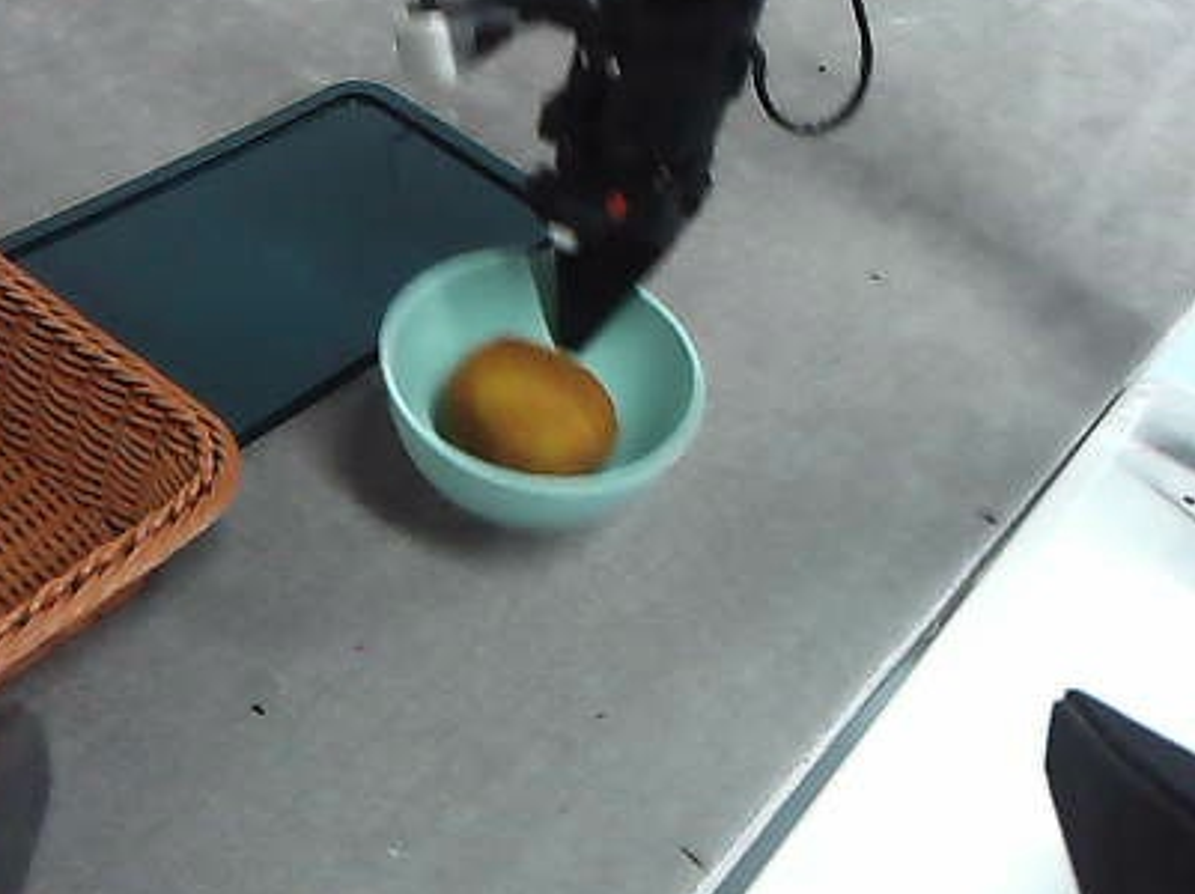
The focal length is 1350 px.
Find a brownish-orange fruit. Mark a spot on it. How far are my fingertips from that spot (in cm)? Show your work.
Where the fingertips would meet: at (563, 735), depth ≈ 12.3 cm
Brownish-orange fruit: at (520, 406), depth ≈ 52.3 cm
Forward = object depth - fingertip depth = 52.3 - 12.3 = 40.0 cm
Right of the fingertips ≈ -1.4 cm
Down from the fingertips ≈ -3.1 cm
Total distance = √(forward² + right² + down²) = √(40.0² + (-1.4)² + (-3.1)²) = 40.1 cm
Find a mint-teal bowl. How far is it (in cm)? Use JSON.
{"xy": [481, 296], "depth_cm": 56.3}
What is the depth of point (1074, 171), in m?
0.797
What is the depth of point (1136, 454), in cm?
62.8
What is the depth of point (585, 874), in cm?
45.0
